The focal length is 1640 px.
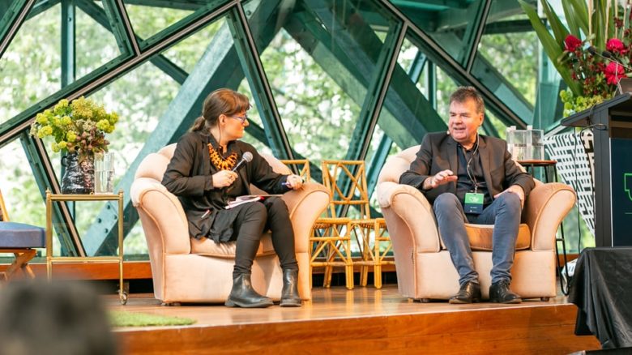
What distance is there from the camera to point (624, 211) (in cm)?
731

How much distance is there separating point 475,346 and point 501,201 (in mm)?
1254

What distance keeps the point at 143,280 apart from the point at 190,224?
9.77 feet

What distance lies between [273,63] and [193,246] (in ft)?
17.4

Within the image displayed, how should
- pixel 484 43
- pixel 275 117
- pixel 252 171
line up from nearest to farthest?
pixel 252 171 → pixel 275 117 → pixel 484 43

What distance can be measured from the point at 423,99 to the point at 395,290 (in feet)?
12.6

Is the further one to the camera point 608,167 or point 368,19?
point 368,19

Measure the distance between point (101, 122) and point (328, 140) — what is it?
188 inches

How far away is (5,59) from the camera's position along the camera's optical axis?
35.6 ft

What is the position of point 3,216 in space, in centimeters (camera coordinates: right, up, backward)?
(-162, -20, -854)

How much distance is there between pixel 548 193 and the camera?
26.5ft

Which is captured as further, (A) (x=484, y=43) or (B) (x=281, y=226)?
(A) (x=484, y=43)

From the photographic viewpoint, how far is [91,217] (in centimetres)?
1132

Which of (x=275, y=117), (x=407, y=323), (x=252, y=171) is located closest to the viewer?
(x=407, y=323)

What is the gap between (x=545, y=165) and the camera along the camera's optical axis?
9361mm

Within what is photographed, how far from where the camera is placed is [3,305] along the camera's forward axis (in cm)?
112

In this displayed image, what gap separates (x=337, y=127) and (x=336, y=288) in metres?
2.30

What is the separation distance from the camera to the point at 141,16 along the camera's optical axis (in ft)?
38.8

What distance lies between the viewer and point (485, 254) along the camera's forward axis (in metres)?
7.93

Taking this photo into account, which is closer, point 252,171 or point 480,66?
point 252,171

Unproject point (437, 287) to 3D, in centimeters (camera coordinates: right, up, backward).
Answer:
(59, -53, -794)

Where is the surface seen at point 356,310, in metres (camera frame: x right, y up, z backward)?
(0.17, -0.58, -7.15)

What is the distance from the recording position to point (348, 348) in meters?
6.20
